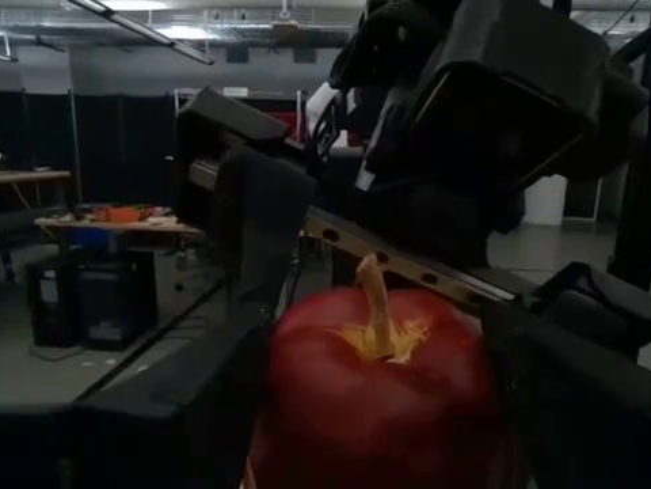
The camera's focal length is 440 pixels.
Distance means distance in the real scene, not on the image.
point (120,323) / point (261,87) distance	326 centimetres.
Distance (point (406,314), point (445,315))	1 centimetre.
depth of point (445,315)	11 centimetres.
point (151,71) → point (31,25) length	132 centimetres.
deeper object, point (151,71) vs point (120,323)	Point (151,71).
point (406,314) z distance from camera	11 centimetres.
